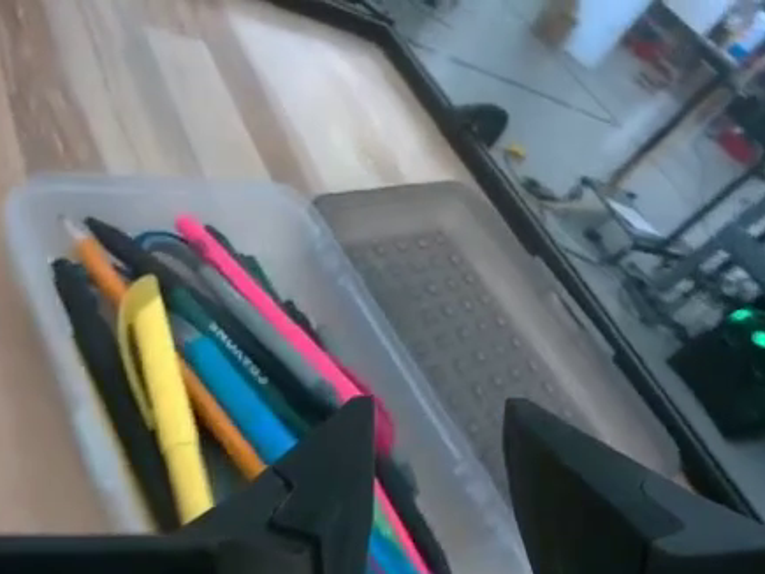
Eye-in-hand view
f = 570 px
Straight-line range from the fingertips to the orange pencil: 6 inches.
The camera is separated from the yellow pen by 7 inches.
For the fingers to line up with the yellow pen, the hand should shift 3 inches to the left.
